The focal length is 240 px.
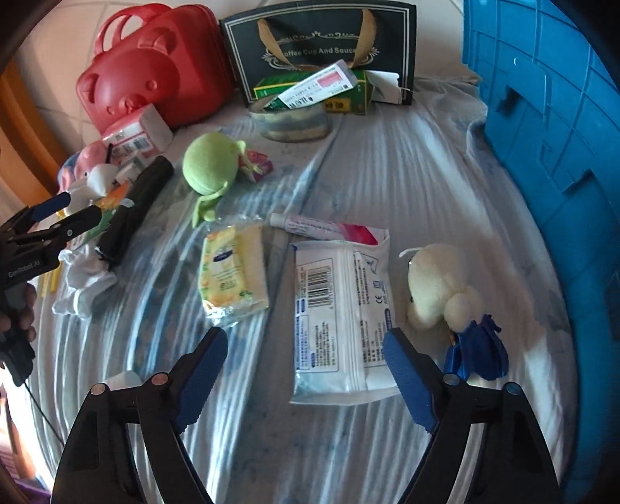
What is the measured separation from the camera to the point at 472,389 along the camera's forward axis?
61 mm

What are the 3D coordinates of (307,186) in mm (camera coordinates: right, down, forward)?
(2, -72, 213)

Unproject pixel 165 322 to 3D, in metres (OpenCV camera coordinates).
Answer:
(-0.117, 0.049, 0.172)

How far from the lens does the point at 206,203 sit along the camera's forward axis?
0.719 feet

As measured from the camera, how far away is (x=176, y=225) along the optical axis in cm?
22.4

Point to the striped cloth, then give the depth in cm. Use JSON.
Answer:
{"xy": [387, 185], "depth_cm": 20.8}

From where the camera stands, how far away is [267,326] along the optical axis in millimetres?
161

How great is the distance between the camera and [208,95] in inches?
11.28

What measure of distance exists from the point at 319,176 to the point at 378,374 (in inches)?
7.20

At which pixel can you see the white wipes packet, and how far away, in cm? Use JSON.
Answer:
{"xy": [336, 310], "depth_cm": 14.2}

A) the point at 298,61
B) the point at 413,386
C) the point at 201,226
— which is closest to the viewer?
the point at 413,386

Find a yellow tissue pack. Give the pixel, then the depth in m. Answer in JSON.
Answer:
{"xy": [232, 271], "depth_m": 0.163}

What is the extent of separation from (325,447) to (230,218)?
193 millimetres

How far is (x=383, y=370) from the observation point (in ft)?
0.393

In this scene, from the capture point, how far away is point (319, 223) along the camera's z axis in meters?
0.185

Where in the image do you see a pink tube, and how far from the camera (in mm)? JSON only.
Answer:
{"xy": [326, 229], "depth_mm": 182}

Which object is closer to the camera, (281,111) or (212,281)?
(212,281)

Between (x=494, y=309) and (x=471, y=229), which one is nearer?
(x=494, y=309)

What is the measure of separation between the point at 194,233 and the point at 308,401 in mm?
177

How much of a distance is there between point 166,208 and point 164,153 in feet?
0.509

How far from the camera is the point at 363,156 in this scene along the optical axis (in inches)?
9.18

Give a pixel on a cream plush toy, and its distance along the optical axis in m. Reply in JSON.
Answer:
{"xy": [438, 287], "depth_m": 0.117}

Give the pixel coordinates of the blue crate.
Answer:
[550,135]
